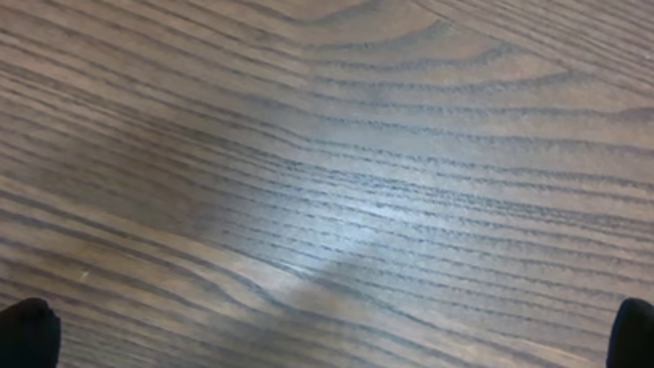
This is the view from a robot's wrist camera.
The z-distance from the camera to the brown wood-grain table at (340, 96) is 0.213 m.
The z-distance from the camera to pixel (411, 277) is 0.210 m.
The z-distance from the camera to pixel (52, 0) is 0.198 m.
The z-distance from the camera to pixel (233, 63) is 0.207 m.
